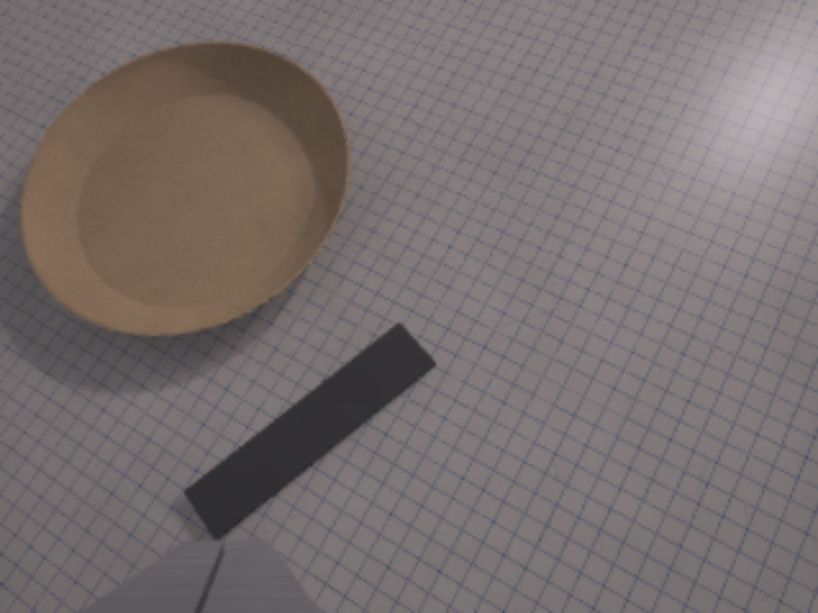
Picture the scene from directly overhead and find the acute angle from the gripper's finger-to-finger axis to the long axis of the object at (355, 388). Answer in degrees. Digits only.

37

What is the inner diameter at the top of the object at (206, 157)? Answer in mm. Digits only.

147

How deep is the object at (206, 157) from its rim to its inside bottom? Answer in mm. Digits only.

16

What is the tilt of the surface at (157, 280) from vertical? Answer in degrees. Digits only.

90

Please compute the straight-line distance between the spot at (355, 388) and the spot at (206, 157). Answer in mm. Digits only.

135

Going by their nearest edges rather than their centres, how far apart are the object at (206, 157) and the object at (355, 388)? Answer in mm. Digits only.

39

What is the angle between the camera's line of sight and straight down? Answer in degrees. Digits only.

23

